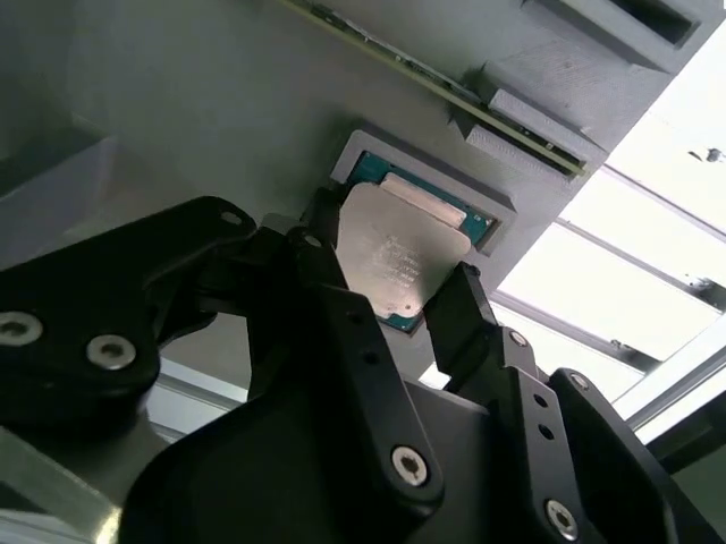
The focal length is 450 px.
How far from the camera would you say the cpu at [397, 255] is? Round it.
The z-distance from the camera to the cpu at [397, 255] is 14cm.
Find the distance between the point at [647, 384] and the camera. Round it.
Judging by eye, the point at [647, 384] is 20cm from the camera.
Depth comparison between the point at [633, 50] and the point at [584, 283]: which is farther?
Of the point at [633, 50] and the point at [584, 283], the one with the larger depth is the point at [584, 283].
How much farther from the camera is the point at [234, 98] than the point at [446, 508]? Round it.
The distance from the camera to the point at [234, 98] exceeds that to the point at [446, 508] by 7cm.
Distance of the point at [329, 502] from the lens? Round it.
In camera coordinates, the point at [329, 502] has a depth of 6cm.
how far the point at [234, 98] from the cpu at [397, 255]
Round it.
The segment joining the point at [234, 98] and the cpu at [397, 255] has a length of 7cm.
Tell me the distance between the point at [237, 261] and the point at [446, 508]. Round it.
Measured in 3D, the distance from the point at [237, 261] to the point at [446, 508] is 7cm.
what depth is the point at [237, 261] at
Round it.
Along the camera's viewing axis, the point at [237, 261] is 10cm out.
